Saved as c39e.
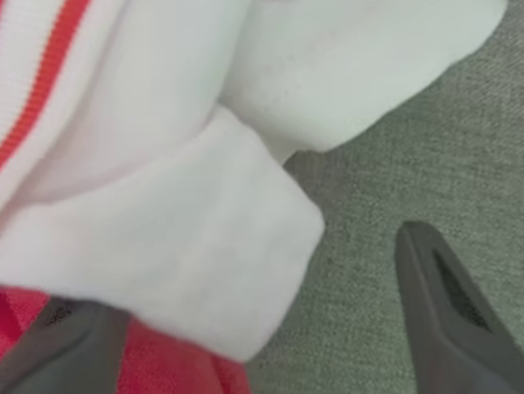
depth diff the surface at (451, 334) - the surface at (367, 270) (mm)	-61
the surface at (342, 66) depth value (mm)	118
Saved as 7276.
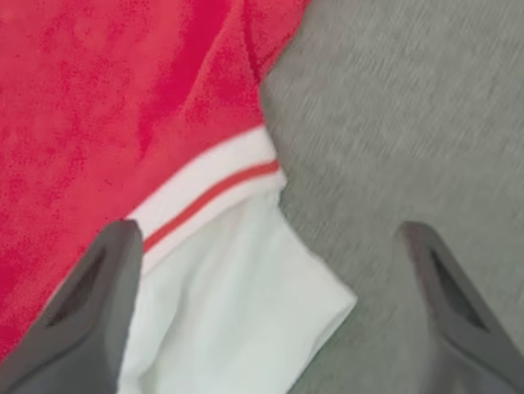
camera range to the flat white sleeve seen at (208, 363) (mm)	196
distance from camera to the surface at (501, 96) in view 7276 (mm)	197
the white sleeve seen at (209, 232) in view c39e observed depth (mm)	99
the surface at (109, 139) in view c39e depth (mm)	99
